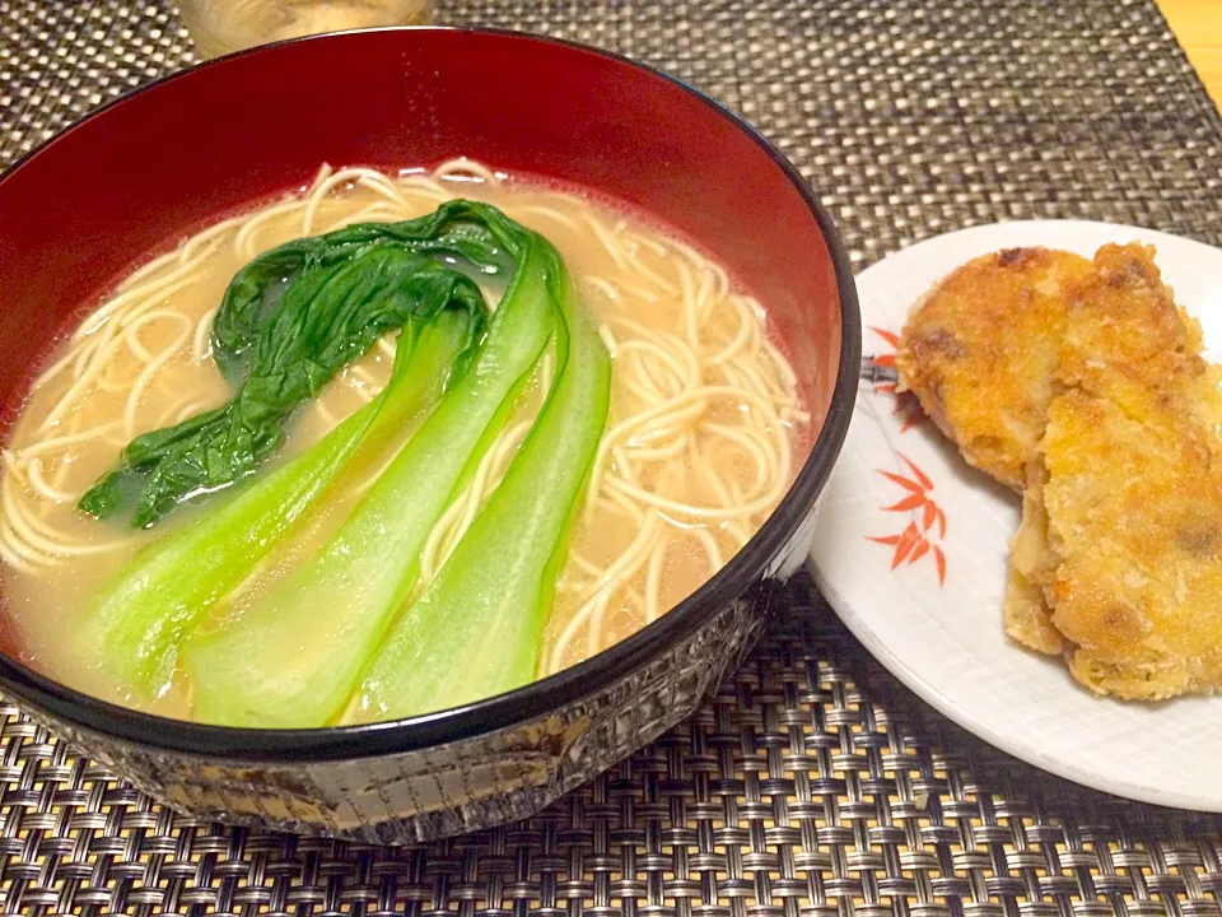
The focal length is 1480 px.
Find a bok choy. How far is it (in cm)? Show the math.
Location: (378, 538)
Opposite edges: (237, 725), (561, 263)
Span in pixels = √((561 - 237)² + (725 - 263)²) = 564 px
Actual span ≈ 10.5 cm
Distance = focal length · actual span / span in pixels = 1480 · 10.5 / 564 = 27.6 cm
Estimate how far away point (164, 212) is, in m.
0.350
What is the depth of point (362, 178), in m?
0.370
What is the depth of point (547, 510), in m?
0.287
